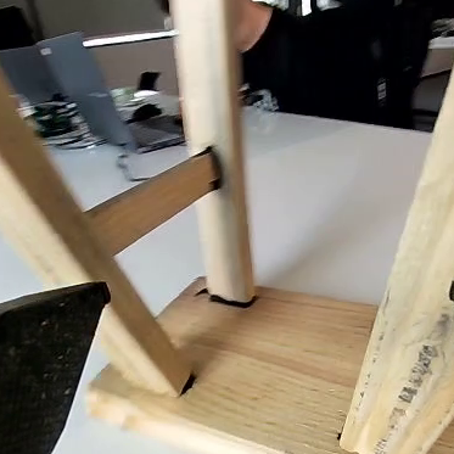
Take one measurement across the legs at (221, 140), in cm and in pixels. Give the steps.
True size ≈ 3.2 cm
Edges: (188, 142), (242, 139)
Apparent size = √((242 - 188)² + (142 - 139)²) = 54 px
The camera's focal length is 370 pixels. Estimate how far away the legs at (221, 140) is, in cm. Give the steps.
Distance from the camera = focal length × true size / apparent size = 370 × 3.2 / 54 = 21.9 cm
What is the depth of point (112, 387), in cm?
23.0
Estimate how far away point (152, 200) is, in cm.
18.4
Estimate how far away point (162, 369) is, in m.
0.201
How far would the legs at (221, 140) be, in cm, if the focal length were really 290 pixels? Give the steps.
Distance from the camera = focal length × true size / apparent size = 290 × 3.2 / 54 = 17.2 cm
